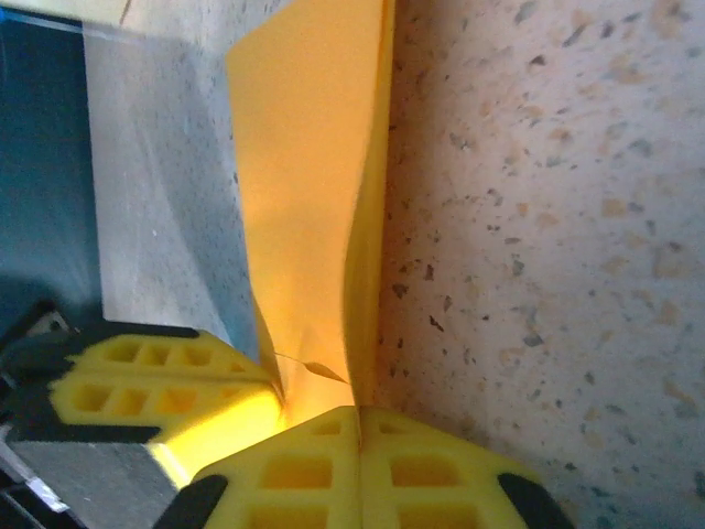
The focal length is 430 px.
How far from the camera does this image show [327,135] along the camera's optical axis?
0.107 m

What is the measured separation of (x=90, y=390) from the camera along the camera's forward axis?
0.413ft

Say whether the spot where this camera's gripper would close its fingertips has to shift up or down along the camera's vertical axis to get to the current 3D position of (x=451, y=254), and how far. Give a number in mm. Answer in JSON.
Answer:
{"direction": "up", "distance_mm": 37}

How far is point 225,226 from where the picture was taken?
177 millimetres

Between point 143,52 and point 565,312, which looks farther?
point 143,52

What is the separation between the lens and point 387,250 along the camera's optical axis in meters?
0.096

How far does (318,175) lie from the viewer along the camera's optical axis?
0.368 feet

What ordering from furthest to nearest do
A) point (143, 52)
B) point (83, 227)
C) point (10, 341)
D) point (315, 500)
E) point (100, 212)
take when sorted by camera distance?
point (83, 227), point (100, 212), point (143, 52), point (10, 341), point (315, 500)

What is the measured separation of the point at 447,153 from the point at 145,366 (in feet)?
0.376

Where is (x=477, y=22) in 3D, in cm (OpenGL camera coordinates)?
(2.1, 4.1, -7.2)

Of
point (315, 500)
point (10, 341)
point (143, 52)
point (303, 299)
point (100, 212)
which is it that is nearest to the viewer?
point (315, 500)

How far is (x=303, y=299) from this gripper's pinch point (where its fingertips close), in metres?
0.044

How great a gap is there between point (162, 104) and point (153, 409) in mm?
193

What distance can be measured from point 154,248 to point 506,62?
277 mm

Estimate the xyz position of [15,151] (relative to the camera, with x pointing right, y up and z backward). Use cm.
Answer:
(-46.5, 16.1, -58.6)

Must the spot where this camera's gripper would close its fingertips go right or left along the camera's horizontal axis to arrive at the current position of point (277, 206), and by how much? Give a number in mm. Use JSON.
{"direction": "left", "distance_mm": 25}

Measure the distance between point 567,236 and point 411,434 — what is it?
0.042 meters

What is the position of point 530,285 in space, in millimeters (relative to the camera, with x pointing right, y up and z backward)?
(28, -3, -68)

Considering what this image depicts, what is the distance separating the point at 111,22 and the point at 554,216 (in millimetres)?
426

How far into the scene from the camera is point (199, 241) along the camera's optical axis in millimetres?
207

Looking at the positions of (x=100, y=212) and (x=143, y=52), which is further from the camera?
(x=100, y=212)

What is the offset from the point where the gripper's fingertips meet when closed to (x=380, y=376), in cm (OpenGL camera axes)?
(0.5, 0.9, -0.8)

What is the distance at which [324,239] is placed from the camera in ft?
0.371

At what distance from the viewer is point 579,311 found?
0.062 meters

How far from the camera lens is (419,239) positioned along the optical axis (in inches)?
3.44

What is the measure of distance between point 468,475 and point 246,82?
132mm

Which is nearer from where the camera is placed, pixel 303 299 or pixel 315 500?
pixel 315 500
